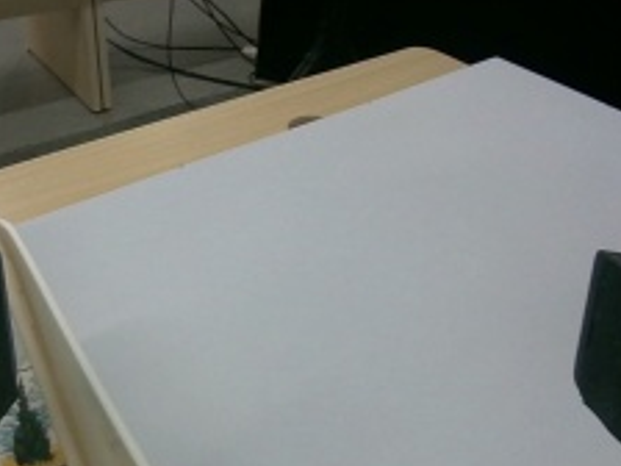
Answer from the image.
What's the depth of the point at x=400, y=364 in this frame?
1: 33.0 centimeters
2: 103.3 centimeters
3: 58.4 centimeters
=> 1
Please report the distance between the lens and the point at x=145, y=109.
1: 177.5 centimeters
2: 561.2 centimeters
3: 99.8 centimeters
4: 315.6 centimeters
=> 1
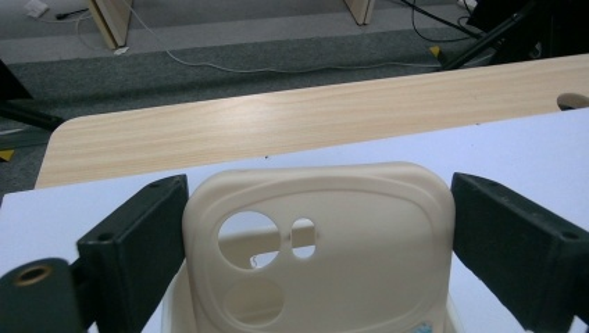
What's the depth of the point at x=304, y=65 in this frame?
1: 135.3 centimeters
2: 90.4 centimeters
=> 1
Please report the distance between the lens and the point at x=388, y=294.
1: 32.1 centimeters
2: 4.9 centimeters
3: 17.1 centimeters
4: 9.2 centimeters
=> 4
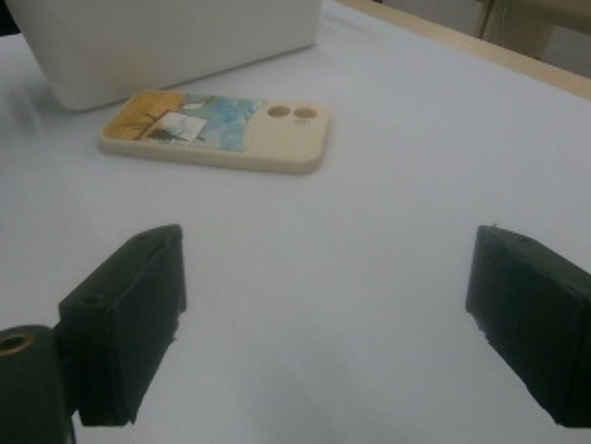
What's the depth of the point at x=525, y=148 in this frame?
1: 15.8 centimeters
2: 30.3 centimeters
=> 2
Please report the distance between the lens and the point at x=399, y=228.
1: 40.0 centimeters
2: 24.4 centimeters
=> 2
